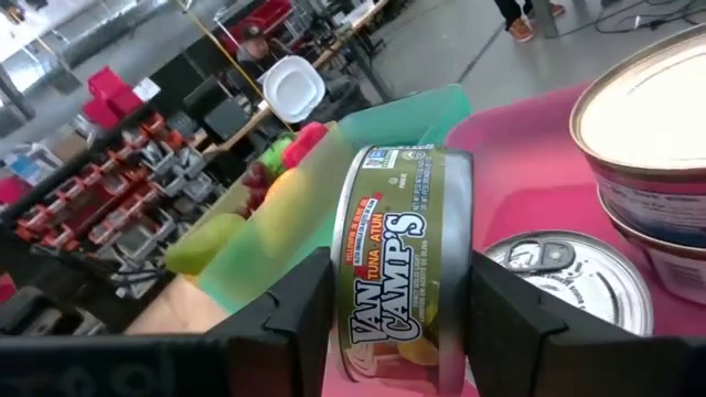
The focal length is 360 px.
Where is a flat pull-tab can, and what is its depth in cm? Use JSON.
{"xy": [568, 275], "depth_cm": 15.5}
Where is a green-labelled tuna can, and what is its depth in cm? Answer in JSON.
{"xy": [398, 254], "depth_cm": 8.6}
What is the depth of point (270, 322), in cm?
6.2
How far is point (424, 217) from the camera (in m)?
0.088
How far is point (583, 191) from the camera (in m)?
0.228
